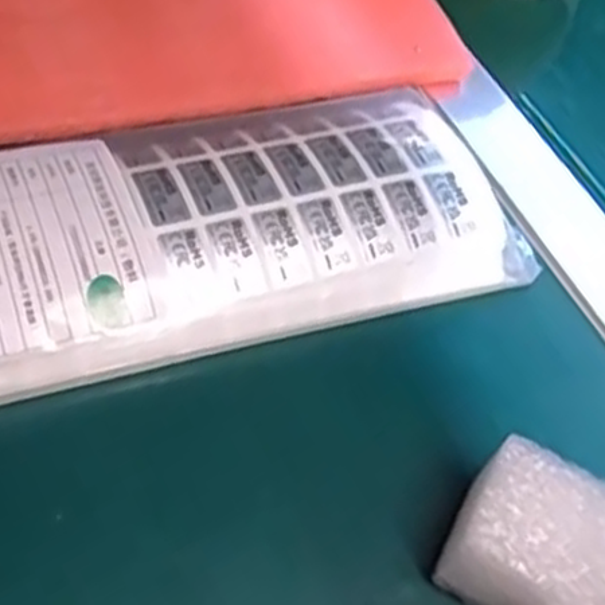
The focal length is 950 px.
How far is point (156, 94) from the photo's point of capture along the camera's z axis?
42.4cm

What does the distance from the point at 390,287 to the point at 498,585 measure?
0.123 meters

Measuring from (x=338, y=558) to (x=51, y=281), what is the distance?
13.8 centimetres

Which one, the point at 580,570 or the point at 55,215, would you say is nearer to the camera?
the point at 580,570

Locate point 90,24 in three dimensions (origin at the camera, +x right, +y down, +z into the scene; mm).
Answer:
(-100, -132, 433)

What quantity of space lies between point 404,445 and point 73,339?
0.127m

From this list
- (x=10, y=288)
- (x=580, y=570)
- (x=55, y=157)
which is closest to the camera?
(x=580, y=570)

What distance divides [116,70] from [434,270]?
0.565 feet

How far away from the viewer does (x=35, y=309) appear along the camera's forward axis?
329 millimetres

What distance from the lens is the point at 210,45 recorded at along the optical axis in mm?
442

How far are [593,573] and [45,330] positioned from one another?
0.191m

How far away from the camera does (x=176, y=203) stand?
0.364m

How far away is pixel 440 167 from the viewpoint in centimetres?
40.0

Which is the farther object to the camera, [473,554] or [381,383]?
[381,383]

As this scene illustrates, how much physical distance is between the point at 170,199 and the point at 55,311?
65mm

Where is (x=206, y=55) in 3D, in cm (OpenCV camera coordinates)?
(-4.5, -11.7, 43.9)

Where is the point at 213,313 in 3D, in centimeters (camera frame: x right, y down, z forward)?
(-3.3, 0.4, 35.3)

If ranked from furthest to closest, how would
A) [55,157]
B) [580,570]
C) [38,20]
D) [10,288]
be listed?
[38,20] > [55,157] > [10,288] > [580,570]

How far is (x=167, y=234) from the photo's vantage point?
0.355 m

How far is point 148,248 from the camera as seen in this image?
13.78 inches

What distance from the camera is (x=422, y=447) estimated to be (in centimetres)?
36.0

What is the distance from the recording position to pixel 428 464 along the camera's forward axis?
1.172 ft

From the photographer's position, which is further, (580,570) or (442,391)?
(442,391)
